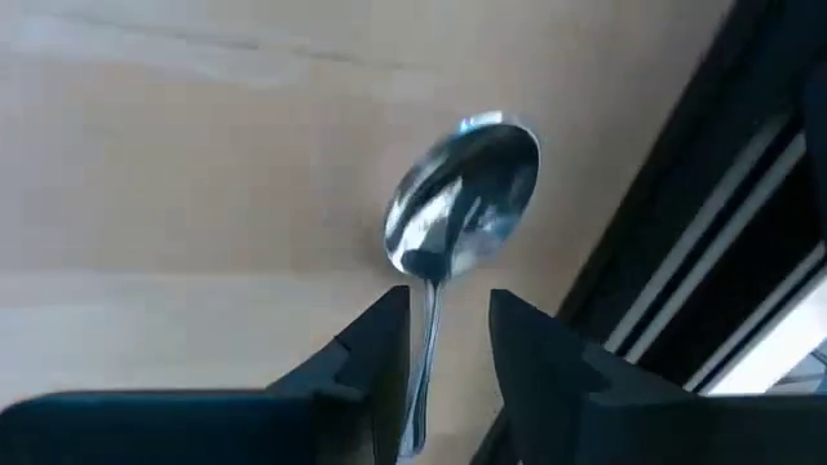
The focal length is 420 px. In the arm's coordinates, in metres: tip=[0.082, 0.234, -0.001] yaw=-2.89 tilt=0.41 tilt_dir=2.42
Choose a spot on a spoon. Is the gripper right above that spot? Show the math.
Spoon: pixel (459, 194)
Where the gripper would land: (443, 278)
Error right in the image: about 0.004 m
Error up in the image: about 0.025 m
Image right, in the arm's axes = (cos(yaw), sin(yaw)) = (cos(-2.89), sin(-2.89)) = (-0.969, -0.249)
Image up, in the arm's axes = (-sin(yaw), cos(yaw)) = (0.249, -0.969)
Move = error right * image right + error up * image up = 0.004 * (-0.969, -0.249) + 0.025 * (0.249, -0.969) = (0.002, -0.025) m
New position = tip + move = (0.082, 0.234) + (0.002, -0.025) = (0.084, 0.209) m
Length of the move = sqrt(0.002^2 + (-0.025)^2) = 0.025 m
Lined up (within 0.02 m)? 0.025 >= 0.02, so no
